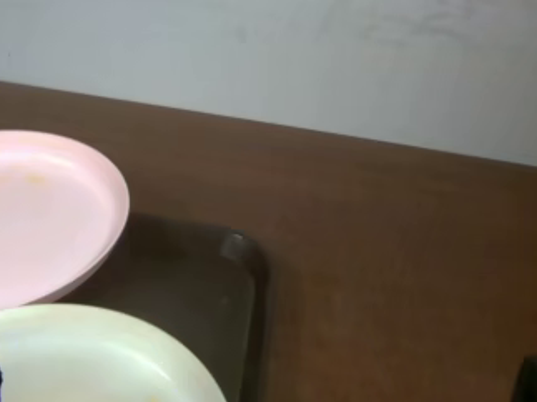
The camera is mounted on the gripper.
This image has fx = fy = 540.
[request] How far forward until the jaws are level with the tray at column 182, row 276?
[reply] 23.9 cm
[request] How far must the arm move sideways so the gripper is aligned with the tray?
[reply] left 5.0 cm
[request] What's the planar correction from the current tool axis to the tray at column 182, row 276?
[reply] left 5.0 cm, down 14.3 cm
